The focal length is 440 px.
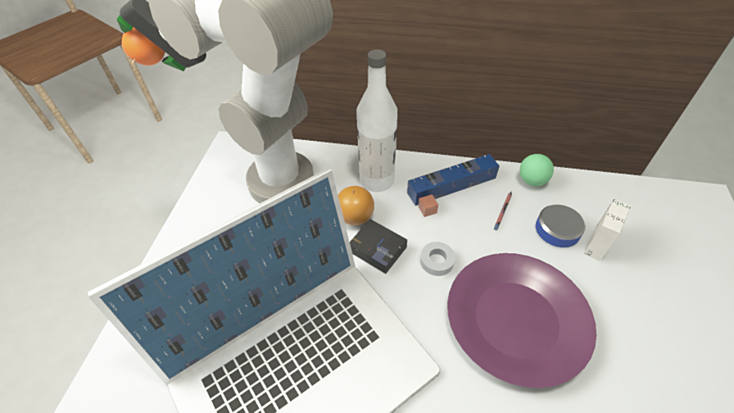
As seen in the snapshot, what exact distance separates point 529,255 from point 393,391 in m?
0.364

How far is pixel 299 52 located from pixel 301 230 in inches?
10.44

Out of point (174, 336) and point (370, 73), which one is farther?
point (370, 73)

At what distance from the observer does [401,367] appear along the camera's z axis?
0.687m

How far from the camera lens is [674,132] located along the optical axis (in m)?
2.125

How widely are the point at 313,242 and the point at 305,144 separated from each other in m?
0.383

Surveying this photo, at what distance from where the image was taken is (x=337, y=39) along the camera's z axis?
1158mm

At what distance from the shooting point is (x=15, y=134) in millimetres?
2205

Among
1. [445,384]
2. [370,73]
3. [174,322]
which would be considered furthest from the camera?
[370,73]

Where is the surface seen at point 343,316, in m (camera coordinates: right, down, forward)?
(-0.039, 0.186, 0.742)

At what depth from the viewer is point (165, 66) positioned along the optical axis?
101.09 inches

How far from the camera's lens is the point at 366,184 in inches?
36.61

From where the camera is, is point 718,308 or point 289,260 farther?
point 718,308

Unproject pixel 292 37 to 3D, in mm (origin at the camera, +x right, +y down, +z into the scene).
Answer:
(-99, -226, 589)

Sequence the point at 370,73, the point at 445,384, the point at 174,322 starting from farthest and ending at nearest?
the point at 370,73 → the point at 445,384 → the point at 174,322

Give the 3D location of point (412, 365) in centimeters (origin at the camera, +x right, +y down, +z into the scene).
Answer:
(7.1, 24.9, 68.8)

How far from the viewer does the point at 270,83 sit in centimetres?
68.2

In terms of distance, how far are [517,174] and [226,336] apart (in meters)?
0.669

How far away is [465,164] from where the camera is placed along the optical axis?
92.7 centimetres

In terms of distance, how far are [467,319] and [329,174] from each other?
335 millimetres

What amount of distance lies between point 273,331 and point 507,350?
1.257 ft

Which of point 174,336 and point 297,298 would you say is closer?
point 174,336

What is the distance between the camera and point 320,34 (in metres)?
0.641
